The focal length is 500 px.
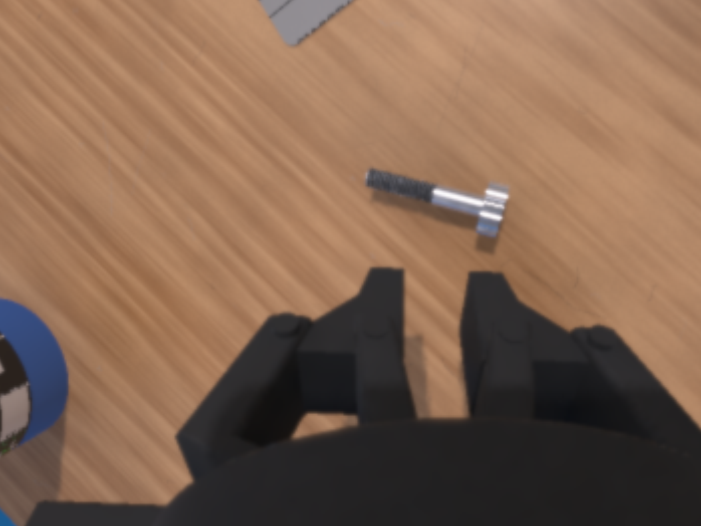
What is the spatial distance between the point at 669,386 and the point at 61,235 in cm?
20.1

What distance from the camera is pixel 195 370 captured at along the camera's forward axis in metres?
0.181

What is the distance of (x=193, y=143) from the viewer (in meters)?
0.163

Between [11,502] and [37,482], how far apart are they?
0.062ft

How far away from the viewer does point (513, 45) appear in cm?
12.7

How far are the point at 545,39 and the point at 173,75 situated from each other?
11.1 centimetres

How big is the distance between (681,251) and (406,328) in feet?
0.256

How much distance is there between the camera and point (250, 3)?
0.147 meters

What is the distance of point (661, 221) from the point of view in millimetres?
124

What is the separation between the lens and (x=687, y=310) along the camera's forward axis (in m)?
0.127

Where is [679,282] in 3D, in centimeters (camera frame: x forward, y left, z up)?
(12.6, -8.7, -0.5)

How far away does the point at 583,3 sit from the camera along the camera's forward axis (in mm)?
119

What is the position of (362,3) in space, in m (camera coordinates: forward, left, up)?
(0.137, -0.004, 0.073)

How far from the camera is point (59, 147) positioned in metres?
0.179
